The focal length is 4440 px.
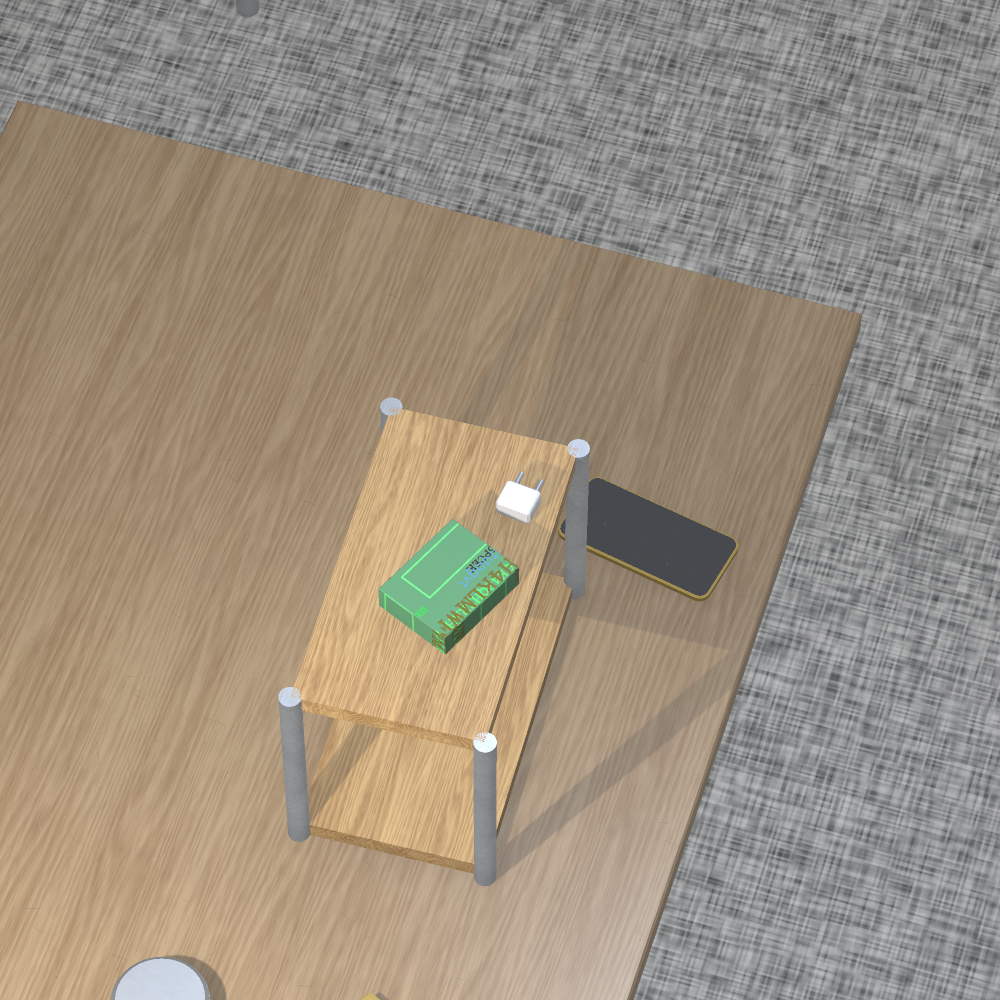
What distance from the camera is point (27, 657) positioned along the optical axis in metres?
4.029

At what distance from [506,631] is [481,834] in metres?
0.183

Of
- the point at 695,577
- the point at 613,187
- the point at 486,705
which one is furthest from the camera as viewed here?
the point at 613,187

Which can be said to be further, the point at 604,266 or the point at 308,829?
the point at 604,266

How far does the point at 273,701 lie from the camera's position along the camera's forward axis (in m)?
4.004

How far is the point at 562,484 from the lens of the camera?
12.671 ft

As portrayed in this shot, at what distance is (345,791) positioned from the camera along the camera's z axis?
393.0 centimetres

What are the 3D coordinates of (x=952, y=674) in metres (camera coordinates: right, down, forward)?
(0.499, 0.192, 4.897)

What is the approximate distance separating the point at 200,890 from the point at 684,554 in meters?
0.556

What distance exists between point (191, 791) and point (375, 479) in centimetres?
33.4

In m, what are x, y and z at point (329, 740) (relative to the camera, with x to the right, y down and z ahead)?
(-0.152, 0.214, 3.960)

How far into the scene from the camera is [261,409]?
13.732ft

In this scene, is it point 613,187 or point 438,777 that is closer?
point 438,777

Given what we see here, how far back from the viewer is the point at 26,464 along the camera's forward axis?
414.9 centimetres

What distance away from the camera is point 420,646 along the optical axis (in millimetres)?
3768

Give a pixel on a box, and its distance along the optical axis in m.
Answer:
(448, 586), 3.769 m

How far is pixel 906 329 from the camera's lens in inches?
203.29

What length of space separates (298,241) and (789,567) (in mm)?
914
